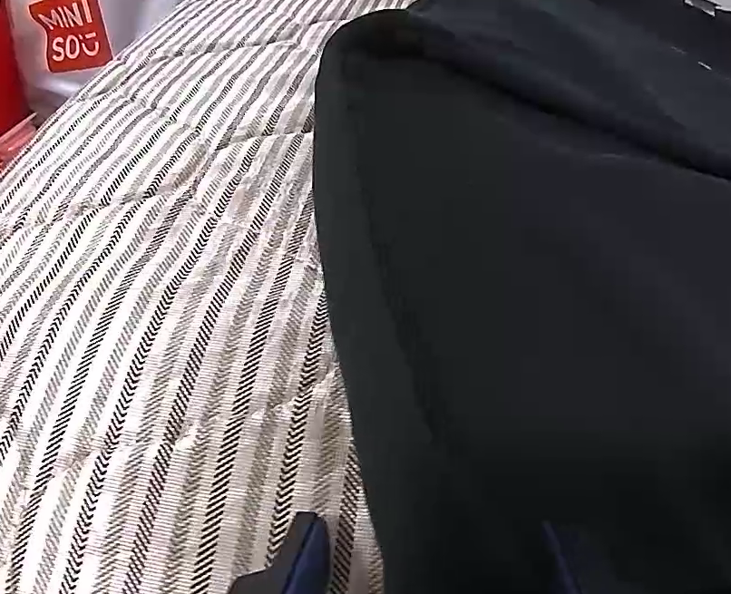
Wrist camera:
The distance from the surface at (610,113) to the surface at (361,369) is 0.19 metres.
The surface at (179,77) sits 0.26 metres from the camera.
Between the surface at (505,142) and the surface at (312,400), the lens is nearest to the surface at (312,400).
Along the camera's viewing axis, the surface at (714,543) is 0.11 metres out.
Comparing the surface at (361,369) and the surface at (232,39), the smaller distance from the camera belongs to the surface at (361,369).
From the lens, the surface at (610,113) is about 0.24 metres away.
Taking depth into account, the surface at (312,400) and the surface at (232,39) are 0.25 metres apart.
